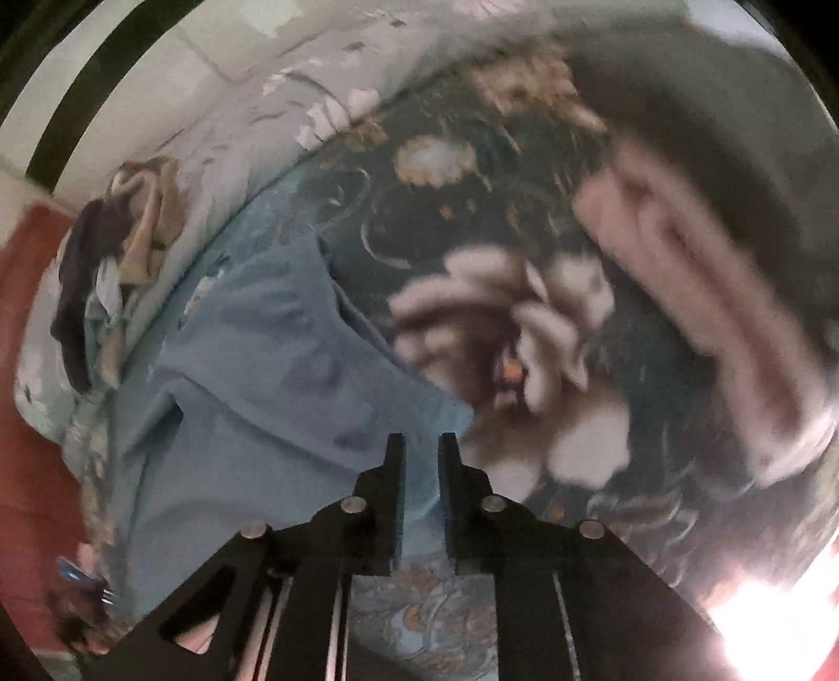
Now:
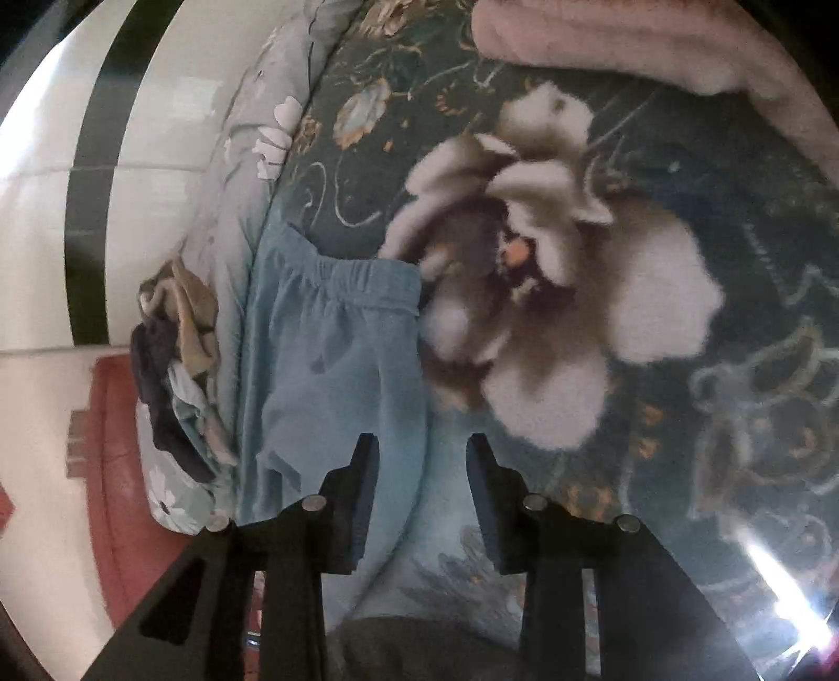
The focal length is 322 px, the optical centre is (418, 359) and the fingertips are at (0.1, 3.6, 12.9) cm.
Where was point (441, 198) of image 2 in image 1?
[473, 293]
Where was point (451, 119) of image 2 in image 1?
[510, 231]
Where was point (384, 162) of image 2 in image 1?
[434, 223]
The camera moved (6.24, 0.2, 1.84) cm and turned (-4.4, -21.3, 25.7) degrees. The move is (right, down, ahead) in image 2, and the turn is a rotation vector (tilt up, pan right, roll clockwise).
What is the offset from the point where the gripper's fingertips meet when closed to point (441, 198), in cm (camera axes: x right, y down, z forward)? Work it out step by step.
Match in image 1: (473, 293)
Lens distortion: small
Corrected for the turn = (473, 293) rotated by (4.4, 21.3, -25.7) degrees = (561, 208)
Parallax in x = 561 - 441 = 120 px
Pixels from centre = 561 - 418 = 143 px
Depth = (focal length * move right - pixels from centre * move ahead) / parallax = (322 * 6.24 - 143 * 1.84) / 120 = (2009.28 - 263.12) / 120 = 1746.16 / 120 = 14.6 cm
Right of the camera ~ 1.2 cm
Down from the camera ~ -8.1 cm
From the fingertips = (right, down, depth) - fingertips = (1.2, -8.1, 14.6) - (0.1, 3.6, 12.9) = (1.1, -11.7, 1.7) cm
Would closing now pinch that exact spot? no
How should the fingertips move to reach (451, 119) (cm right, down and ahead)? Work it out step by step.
Match in image 1: (510, 231)
Lens distortion: significant, but it mostly cancels in the depth
Corrected for the turn = (510, 231) rotated by (4.4, 21.3, -25.7) degrees = (573, 115)
Parallax in x = 573 - 451 = 122 px
Pixels from centre = 573 - 418 = 155 px
Depth = (focal length * move right - pixels from centre * move ahead) / parallax = (322 * 6.24 - 155 * 1.84) / 122 = (2009.28 - 285.2) / 122 = 1724.08 / 122 = 14.1 cm
Right of the camera ~ 1.8 cm
Down from the camera ~ -13.3 cm
From the fingertips = (right, down, depth) - fingertips = (1.8, -13.3, 14.1) - (0.1, 3.6, 12.9) = (1.7, -16.9, 1.2) cm
Would closing now pinch that exact spot? no
